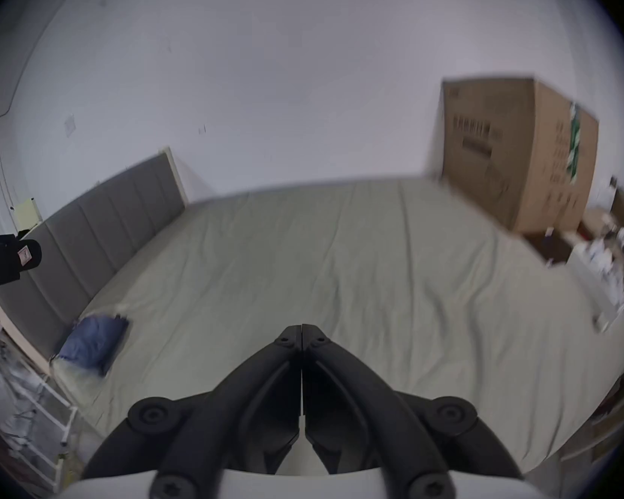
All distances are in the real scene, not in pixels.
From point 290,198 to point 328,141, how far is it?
0.344 meters

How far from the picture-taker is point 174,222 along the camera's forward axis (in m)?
0.963

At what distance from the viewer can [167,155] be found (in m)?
0.963

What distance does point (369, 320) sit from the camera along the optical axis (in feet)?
1.273

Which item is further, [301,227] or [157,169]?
[157,169]

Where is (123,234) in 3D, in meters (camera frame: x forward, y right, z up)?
(0.689, -0.821, 0.056)

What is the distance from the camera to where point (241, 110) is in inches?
33.96

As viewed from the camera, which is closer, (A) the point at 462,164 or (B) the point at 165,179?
(A) the point at 462,164

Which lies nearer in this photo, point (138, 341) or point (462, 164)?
point (138, 341)

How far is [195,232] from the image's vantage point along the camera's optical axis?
31.62 inches

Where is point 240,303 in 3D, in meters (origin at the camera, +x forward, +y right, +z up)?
(0.463, -0.162, -0.126)

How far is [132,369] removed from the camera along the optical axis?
0.309m

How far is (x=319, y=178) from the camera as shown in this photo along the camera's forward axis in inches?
41.68

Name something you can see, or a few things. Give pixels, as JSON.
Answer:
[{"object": "headboard", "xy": [104, 232]}, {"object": "shirt", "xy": [93, 343]}]

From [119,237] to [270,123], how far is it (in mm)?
881

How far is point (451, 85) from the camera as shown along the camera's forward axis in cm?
63.0

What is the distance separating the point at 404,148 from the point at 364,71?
42.6cm

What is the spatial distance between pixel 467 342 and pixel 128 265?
111.3 cm
